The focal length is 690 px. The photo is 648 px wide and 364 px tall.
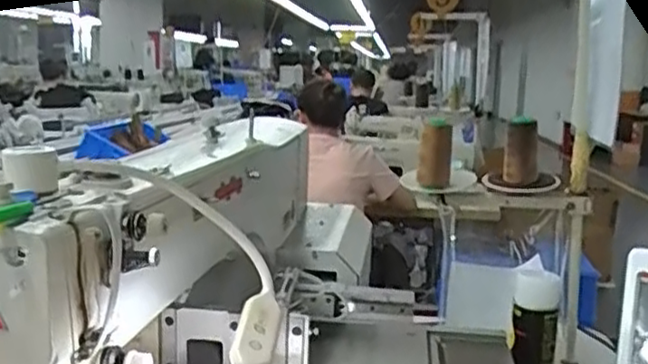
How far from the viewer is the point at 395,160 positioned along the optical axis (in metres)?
2.258

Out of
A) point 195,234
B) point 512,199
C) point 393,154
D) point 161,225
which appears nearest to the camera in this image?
point 161,225

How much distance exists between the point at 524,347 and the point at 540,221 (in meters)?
0.233

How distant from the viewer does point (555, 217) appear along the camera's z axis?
110.0cm

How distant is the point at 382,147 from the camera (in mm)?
2211

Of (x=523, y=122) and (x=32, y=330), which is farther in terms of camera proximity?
(x=523, y=122)

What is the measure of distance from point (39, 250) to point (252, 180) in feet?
1.489

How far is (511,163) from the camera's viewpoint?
3.474 feet

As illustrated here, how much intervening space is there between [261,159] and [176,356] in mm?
295

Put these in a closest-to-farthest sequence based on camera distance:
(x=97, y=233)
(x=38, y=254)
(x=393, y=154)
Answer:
(x=38, y=254), (x=97, y=233), (x=393, y=154)

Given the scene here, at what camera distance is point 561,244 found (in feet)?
3.632

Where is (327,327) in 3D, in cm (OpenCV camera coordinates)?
(0.4, 19.0, 90.3)

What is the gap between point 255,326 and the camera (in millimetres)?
481

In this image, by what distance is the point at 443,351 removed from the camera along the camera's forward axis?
936 millimetres

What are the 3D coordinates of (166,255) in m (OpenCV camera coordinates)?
(-0.142, 0.066, 0.622)

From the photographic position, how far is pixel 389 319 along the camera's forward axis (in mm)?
912

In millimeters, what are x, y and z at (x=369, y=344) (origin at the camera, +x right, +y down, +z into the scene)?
(61, 216, 920)

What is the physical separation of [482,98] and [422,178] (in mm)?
1615

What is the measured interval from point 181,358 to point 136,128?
166.5 centimetres

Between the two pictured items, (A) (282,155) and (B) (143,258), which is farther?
(A) (282,155)

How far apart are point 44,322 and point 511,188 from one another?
31.69 inches

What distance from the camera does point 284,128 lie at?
1.117 metres
